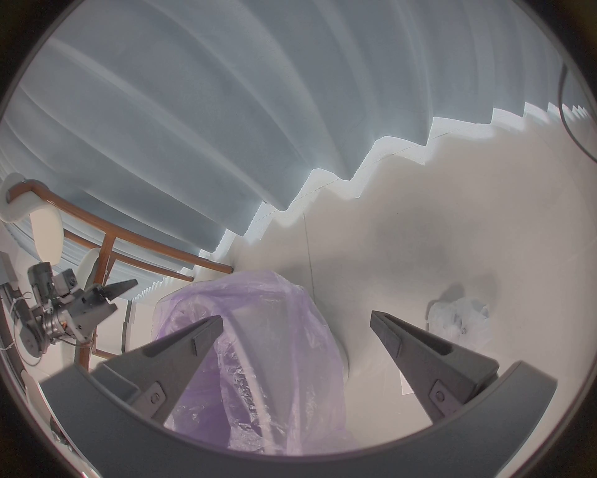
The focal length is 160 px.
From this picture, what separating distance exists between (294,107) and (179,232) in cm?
54.2

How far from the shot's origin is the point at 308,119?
0.25 meters

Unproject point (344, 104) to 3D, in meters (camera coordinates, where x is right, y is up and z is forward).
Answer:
(0.092, 0.265, 0.257)

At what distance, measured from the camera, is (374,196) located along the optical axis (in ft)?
1.18

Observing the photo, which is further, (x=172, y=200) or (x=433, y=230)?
(x=172, y=200)

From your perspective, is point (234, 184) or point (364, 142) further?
point (234, 184)

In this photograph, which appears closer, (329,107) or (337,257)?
(329,107)

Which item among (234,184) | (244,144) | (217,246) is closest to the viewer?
(244,144)

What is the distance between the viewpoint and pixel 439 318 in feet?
0.58

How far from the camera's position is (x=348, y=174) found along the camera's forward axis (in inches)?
13.85

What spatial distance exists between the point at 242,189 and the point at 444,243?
0.53 m

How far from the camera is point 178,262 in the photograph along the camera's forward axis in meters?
0.66

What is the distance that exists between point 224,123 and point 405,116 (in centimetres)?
38.4

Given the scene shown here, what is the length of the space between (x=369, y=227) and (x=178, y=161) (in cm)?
48.3

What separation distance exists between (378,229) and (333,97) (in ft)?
0.90

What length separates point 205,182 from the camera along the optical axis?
1.286 ft

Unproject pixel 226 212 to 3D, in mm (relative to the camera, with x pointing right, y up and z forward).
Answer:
(-218, 81, 468)

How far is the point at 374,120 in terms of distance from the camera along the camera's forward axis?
0.33 m

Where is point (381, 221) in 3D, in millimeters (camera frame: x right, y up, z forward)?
(181, 38, 325)

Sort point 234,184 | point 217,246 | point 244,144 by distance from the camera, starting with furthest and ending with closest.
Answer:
point 217,246, point 234,184, point 244,144

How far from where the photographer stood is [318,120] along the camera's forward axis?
0.24 metres

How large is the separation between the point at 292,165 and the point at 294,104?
0.561 ft

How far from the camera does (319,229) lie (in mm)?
410
